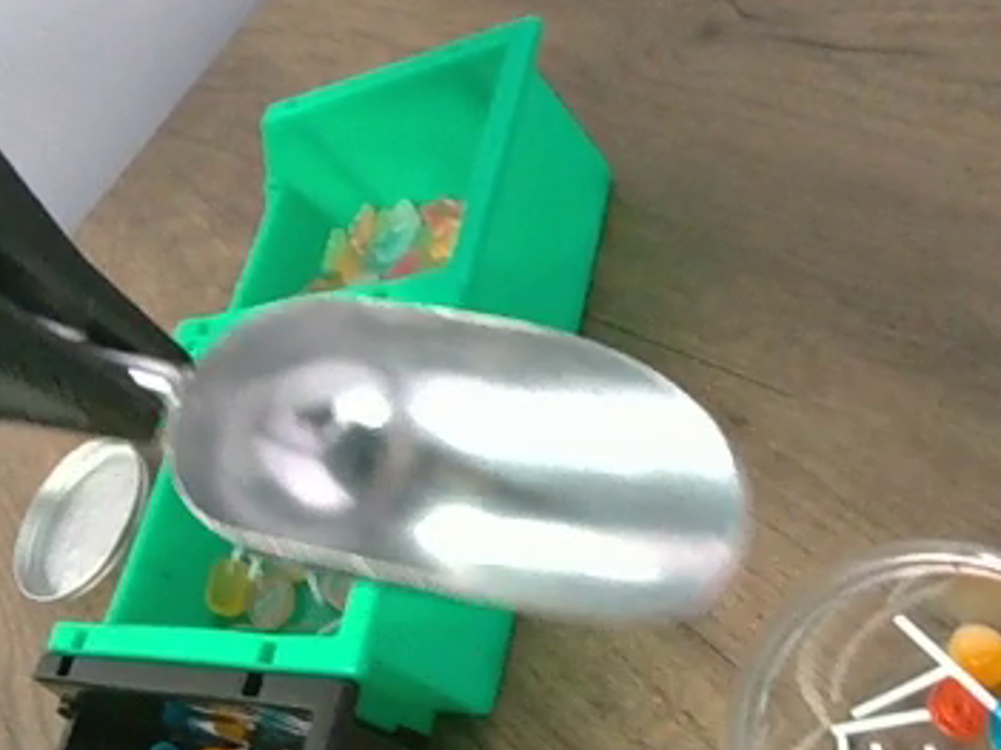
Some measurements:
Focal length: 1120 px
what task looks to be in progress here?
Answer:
Looks like scooping candy between the bins and a clear bowl.
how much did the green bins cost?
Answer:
Can't tell from a photo.
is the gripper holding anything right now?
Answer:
Yes, it seems to be holding a shiny metal scoop with nothing in it.
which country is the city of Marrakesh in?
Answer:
Marrakesh is in Morocco.
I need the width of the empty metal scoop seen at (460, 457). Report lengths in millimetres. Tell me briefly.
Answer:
The empty metal scoop seen at (460, 457) is roughly 58 mm across.
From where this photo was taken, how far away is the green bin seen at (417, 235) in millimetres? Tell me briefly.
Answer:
Looking through the camera, the green bin seen at (417, 235) is about 488 mm away.
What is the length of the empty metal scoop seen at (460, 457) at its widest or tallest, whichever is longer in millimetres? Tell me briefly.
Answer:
Taking its longest dimension, the empty metal scoop seen at (460, 457) measures about 118 mm.
